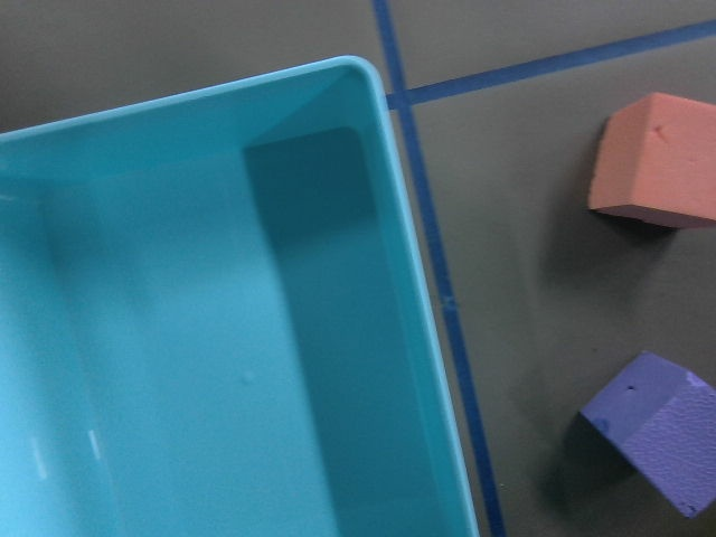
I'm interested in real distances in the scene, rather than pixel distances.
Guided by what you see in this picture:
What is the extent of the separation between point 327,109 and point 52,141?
0.145 metres

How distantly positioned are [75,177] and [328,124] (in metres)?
0.163

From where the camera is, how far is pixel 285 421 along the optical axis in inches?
13.57

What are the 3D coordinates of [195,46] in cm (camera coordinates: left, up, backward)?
(10.5, 14.4, -33.3)

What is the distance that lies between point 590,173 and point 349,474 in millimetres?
251

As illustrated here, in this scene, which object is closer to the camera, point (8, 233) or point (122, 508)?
point (8, 233)

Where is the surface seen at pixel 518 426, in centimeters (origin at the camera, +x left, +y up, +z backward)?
(-10.6, -10.3, -34.6)

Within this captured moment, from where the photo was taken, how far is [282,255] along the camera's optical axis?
0.338 metres

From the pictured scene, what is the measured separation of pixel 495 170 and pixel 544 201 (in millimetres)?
38

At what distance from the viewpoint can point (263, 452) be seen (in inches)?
13.63

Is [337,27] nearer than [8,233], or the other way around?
[8,233]

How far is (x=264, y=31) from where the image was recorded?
331 mm

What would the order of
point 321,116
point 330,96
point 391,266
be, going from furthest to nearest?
1. point 391,266
2. point 321,116
3. point 330,96

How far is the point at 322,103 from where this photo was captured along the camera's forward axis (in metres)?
0.294

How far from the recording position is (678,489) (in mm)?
290

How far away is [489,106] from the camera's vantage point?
0.332 m

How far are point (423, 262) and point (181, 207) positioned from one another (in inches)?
6.31

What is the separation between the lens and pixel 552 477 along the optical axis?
0.347 meters

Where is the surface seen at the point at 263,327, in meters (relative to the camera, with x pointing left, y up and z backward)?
(0.062, -0.037, -0.341)

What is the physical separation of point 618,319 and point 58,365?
0.353 metres

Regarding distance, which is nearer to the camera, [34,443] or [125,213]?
[34,443]

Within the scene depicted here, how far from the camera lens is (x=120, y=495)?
0.343 meters

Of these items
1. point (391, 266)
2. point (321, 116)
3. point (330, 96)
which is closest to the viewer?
point (330, 96)
